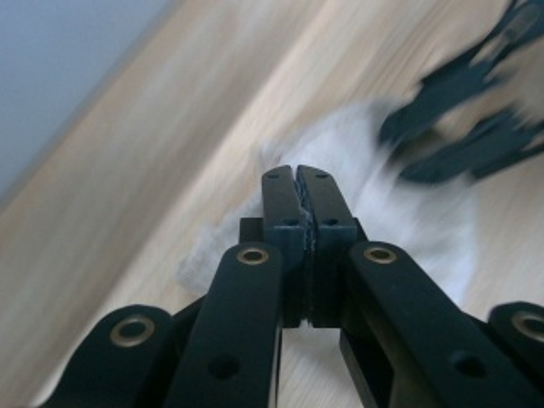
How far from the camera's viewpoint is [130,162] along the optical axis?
12.1 centimetres

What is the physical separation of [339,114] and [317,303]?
0.080 metres

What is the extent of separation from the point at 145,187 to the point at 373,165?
0.081m

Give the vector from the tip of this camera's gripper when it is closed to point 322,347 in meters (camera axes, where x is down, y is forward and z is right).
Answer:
(0.041, 0.011, 0.008)

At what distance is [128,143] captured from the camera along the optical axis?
0.121m

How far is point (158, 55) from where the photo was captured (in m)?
0.127

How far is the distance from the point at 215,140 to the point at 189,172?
1.4 centimetres

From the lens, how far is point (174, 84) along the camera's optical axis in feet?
0.416

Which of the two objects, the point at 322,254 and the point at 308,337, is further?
the point at 308,337

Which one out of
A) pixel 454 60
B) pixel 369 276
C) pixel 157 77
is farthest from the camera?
pixel 157 77

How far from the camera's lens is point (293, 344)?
12.3 cm

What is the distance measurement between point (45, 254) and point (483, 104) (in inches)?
6.73

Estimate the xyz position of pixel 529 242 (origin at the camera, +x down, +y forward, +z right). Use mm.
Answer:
(15, 148, 103)

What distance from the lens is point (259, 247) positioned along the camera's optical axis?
0.075 meters

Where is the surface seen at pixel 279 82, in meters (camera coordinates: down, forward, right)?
(-0.044, 0.135, 0.003)

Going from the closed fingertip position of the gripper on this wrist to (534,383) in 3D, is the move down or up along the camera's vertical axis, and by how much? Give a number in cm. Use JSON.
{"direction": "down", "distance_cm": 1.6}

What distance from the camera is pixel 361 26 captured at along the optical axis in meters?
0.145

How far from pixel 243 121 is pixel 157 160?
0.033 meters

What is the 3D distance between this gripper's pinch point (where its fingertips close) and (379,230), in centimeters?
3.7

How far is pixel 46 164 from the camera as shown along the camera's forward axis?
115 mm

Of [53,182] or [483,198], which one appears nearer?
[53,182]

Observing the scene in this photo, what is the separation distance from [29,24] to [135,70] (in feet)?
0.102

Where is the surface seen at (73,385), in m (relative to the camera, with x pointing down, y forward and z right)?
(0.024, 0.049, -0.026)

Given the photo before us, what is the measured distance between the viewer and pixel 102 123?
0.120 m

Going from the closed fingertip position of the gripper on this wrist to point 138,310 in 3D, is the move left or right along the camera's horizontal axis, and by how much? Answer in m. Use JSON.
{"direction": "left", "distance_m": 0.032}

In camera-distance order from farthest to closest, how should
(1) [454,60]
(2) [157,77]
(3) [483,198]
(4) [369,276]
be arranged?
(3) [483,198] > (2) [157,77] > (1) [454,60] > (4) [369,276]

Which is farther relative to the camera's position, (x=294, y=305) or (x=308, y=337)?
(x=308, y=337)
